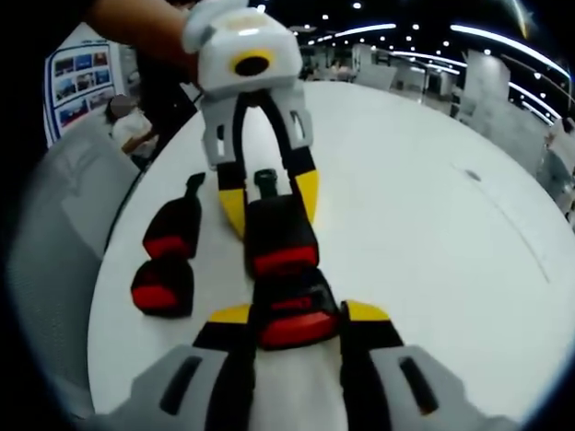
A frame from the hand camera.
Operator: I want to know how far the surface at <422, 248> is from the camera. (in centimeters)
Robot: 14.6 centimetres, roughly.
Operator: Camera-to-surface at <158, 198> range? (in centimeters)
Robot: 24.3 centimetres, roughly.
Operator: The surface at <389, 277> or the surface at <413, 122>, farther from camera?
Robot: The surface at <413, 122>.
